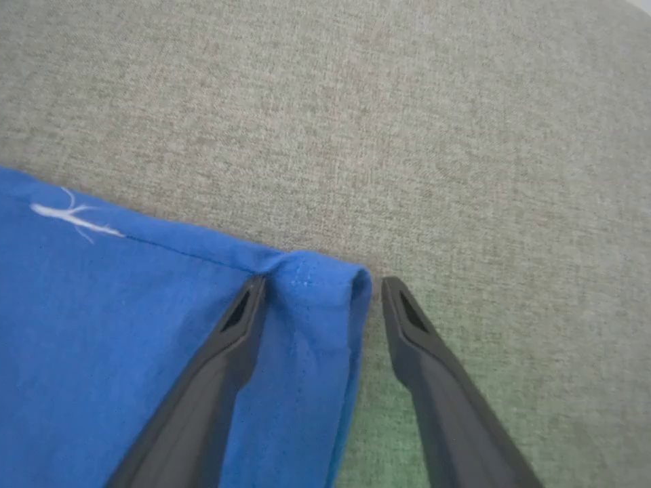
**Question:** Distance of point 160,55 from camera < 17 centimetres? Reply YES or NO.
**Answer:** YES.

**Question:** Any idea how far point 510,153 is from point 494,139? In cm, please.
**Answer:** Around 0.8 centimetres.

**Question:** What is the depth value of point 32,247? In cm, please.
**Answer:** Around 9.1 centimetres.

**Question:** Taking depth into account, what's the distance between point 160,55 and point 443,454? In cm, please.
**Answer:** Around 14.8 centimetres.

